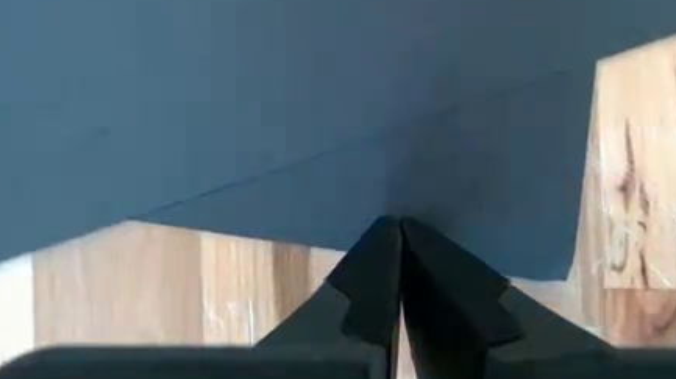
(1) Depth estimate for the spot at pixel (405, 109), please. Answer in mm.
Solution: About 106 mm from the camera.
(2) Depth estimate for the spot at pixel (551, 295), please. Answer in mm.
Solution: About 103 mm from the camera.
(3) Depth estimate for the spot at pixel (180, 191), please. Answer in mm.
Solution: About 115 mm from the camera.
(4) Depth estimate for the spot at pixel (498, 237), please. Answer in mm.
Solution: About 104 mm from the camera.
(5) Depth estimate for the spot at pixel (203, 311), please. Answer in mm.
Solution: About 115 mm from the camera.
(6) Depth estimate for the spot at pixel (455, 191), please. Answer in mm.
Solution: About 105 mm from the camera.
